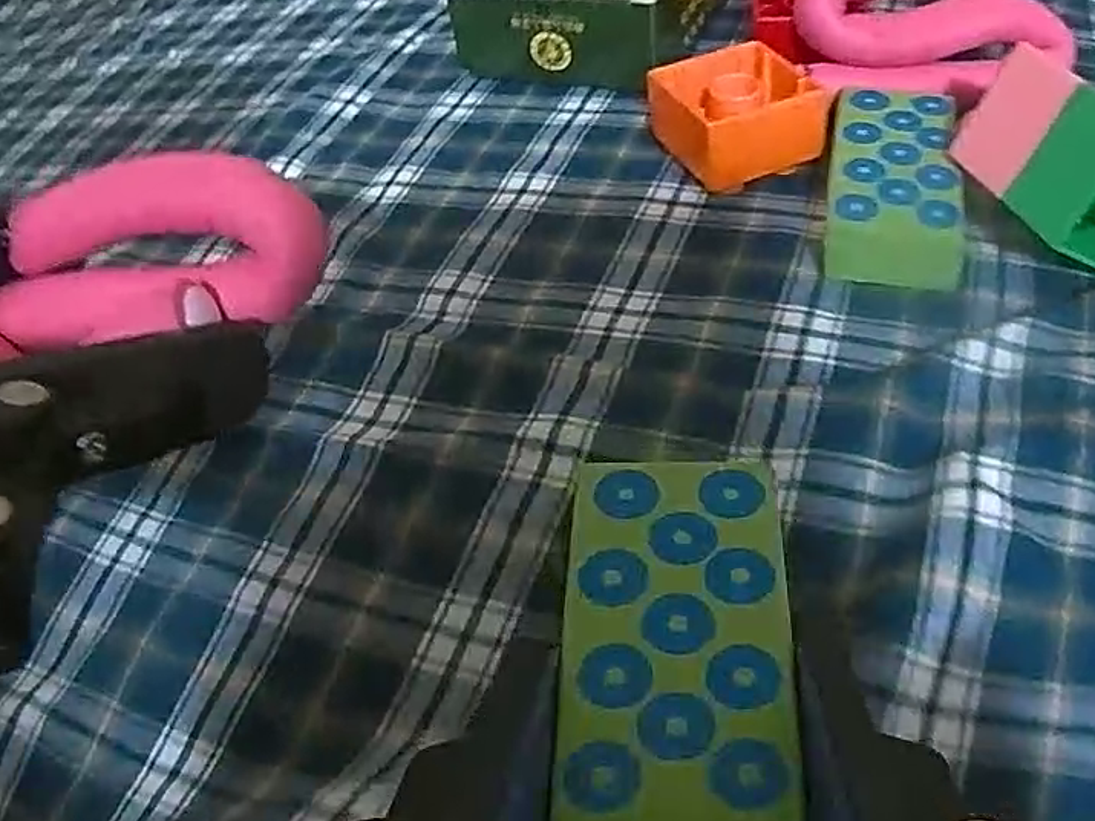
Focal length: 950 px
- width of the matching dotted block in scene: 0.030 m
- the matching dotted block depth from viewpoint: 0.195 m
